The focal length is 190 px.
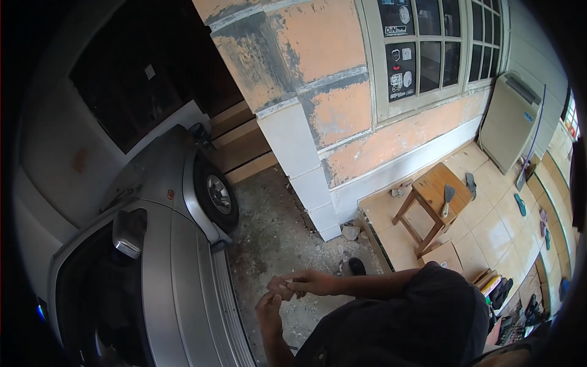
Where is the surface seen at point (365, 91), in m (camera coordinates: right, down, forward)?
(0.283, -0.395, 0.698)

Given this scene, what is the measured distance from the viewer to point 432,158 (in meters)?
1.27

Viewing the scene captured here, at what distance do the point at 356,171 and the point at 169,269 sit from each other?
1.20 meters

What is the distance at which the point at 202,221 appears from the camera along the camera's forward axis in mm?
1229

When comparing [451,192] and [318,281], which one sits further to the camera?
[451,192]

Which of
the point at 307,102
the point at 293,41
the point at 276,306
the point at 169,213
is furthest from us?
the point at 169,213

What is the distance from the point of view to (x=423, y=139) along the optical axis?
1058 millimetres

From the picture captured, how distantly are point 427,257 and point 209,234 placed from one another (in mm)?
1565

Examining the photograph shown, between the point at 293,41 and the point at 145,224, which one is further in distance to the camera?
the point at 145,224

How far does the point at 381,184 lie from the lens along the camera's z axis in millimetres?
1280

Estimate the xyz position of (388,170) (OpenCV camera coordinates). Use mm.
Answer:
(604, -92, 1183)

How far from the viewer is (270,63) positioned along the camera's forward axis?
1.515 ft

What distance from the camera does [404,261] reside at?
1.05 m

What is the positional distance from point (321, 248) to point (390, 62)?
144.8cm

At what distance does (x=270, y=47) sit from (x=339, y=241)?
147.7 centimetres

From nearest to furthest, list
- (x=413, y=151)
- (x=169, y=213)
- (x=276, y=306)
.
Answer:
(x=276, y=306) < (x=169, y=213) < (x=413, y=151)

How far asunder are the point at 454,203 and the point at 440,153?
79.5 cm

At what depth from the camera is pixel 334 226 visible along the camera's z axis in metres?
1.36

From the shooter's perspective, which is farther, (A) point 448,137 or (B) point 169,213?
(A) point 448,137

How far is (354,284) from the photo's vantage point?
15.19 inches

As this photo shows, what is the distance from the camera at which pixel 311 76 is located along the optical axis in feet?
1.96

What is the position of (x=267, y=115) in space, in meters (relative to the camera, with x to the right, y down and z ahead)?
(-0.109, -0.232, 0.598)

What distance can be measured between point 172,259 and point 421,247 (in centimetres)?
147.3
